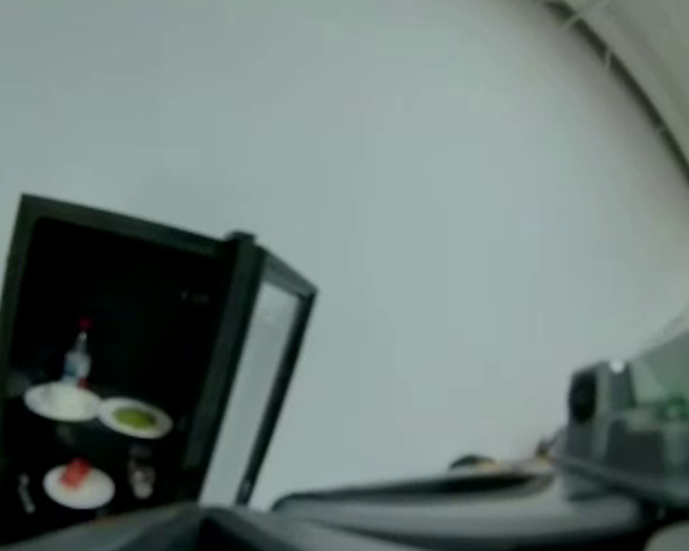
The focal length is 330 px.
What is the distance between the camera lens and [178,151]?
0.80 m

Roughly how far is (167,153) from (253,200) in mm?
260

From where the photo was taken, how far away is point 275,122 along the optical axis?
915 mm

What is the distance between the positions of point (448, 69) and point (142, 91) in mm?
1017

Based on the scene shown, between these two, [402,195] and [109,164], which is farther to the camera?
[402,195]

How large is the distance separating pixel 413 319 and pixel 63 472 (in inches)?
41.66

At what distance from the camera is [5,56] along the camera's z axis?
56.7 centimetres

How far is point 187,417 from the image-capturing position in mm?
462

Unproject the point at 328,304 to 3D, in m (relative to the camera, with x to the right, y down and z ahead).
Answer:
(-0.041, 0.080, 0.964)

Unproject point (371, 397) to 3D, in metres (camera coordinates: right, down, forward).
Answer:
(0.096, 0.365, 1.024)

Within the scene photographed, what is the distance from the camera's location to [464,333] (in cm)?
118.8

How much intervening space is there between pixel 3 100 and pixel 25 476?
3.326 feet

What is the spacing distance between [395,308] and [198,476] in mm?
760

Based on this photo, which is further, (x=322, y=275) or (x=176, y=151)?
(x=322, y=275)

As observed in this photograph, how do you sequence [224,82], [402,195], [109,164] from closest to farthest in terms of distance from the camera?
[109,164], [224,82], [402,195]

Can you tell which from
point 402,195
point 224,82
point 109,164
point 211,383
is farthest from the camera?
point 402,195

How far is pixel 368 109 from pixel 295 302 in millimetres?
640

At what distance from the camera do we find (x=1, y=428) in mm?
309

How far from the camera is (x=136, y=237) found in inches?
17.47

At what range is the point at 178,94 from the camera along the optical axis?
0.80 metres

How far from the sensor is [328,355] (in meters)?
0.96

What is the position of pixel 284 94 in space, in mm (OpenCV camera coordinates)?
(-136, -521, 932)

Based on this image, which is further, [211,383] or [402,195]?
[402,195]
